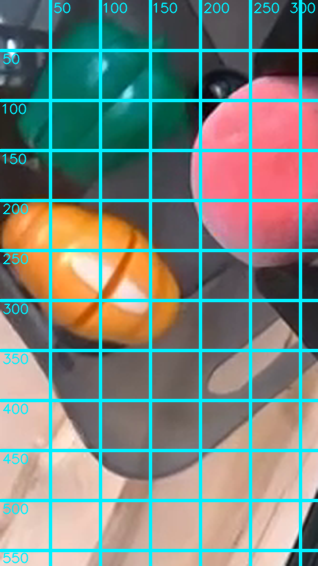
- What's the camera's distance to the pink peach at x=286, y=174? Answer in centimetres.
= 9.2
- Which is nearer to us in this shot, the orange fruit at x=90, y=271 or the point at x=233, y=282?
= orange fruit at x=90, y=271
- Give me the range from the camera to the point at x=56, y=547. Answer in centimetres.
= 26.5
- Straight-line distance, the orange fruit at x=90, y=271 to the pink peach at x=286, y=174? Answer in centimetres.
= 12.7
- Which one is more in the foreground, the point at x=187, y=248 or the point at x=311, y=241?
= point at x=311, y=241
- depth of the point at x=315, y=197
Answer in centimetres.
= 9.3
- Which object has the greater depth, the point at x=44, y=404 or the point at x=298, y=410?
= point at x=298, y=410
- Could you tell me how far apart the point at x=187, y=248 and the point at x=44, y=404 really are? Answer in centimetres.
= 8.6
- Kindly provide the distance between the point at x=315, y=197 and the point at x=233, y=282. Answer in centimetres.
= 17.9
